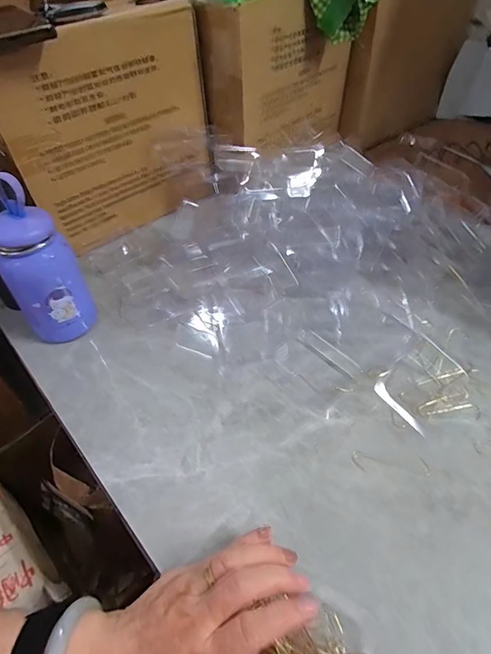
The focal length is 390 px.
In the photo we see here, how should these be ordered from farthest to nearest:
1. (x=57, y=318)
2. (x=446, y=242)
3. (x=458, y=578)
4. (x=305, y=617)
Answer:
(x=446, y=242)
(x=57, y=318)
(x=458, y=578)
(x=305, y=617)

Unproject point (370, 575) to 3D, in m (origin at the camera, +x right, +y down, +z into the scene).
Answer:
(0.090, 0.178, 0.305)

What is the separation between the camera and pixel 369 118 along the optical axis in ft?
2.358

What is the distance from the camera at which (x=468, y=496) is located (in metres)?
0.340

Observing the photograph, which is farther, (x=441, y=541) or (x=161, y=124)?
(x=161, y=124)

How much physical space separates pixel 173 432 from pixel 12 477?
59.1 cm

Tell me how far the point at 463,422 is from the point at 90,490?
549 millimetres

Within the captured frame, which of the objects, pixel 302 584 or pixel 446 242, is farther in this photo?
pixel 446 242

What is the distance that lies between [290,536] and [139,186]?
49.2 cm

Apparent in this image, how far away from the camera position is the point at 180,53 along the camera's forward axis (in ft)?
1.573

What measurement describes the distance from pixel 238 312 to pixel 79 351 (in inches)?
7.67

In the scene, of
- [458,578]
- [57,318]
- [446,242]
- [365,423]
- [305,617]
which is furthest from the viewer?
[446,242]

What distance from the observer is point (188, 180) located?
0.594 metres

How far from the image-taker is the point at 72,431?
38.7cm

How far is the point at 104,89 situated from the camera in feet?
1.469

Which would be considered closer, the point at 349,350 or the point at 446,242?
the point at 349,350

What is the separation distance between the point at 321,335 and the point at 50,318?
0.998 feet

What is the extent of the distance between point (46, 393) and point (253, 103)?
47.1 centimetres

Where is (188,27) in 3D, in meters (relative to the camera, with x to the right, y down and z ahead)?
(-0.076, -0.396, 0.469)

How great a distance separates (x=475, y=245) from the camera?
0.523m

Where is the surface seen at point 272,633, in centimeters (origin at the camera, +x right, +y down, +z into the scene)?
(1.5, 17.5, 24.2)

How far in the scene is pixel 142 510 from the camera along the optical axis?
0.334m

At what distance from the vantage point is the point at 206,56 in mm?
504
